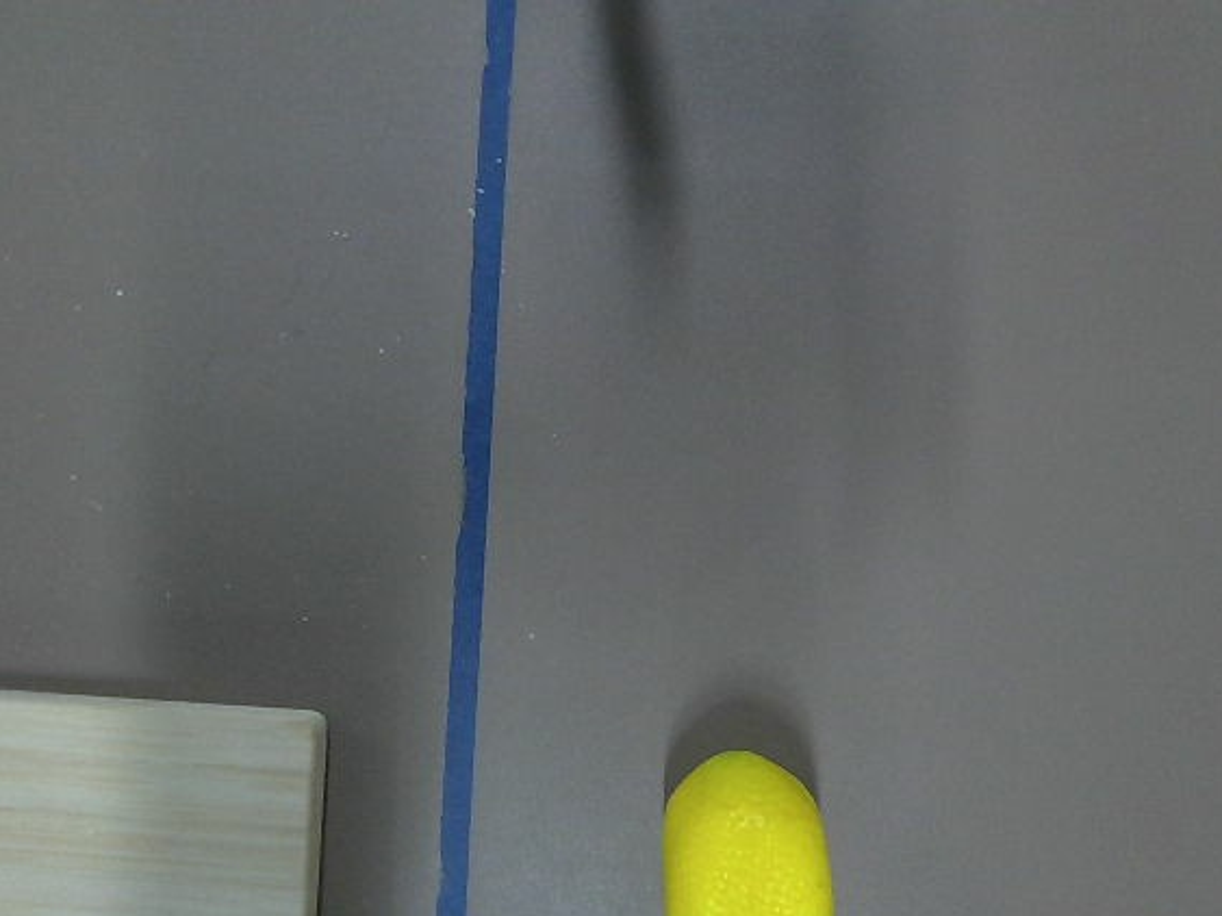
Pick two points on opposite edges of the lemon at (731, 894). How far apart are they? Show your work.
Real span ≈ 5.1 cm
Opposite edges: (665, 896), (832, 892)
Span in the image = √((832 - 665)² + (896 - 892)²) = 167 px
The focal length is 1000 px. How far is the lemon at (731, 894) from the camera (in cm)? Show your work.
Distance = focal length · real span / span in the image = 1000 · 5.1 / 167 = 30.5 cm
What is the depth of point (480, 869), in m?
0.344
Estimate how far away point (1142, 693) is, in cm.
34.6
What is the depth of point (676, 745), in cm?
34.5
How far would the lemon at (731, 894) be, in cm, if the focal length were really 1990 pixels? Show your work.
Distance = focal length · real span / span in the image = 1990 · 5.1 / 167 = 60.8 cm
